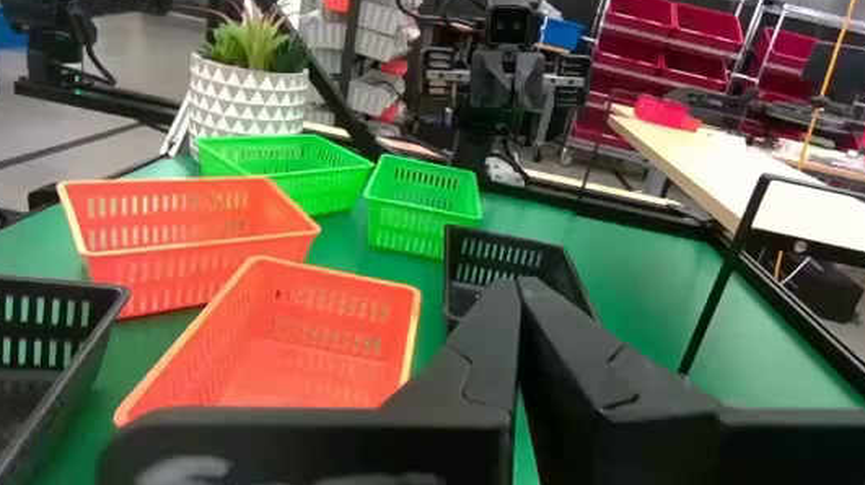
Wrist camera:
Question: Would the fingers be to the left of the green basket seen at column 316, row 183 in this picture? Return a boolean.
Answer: False

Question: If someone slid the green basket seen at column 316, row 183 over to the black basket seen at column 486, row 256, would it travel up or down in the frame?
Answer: Down

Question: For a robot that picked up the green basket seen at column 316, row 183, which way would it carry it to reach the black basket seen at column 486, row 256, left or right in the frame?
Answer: Right

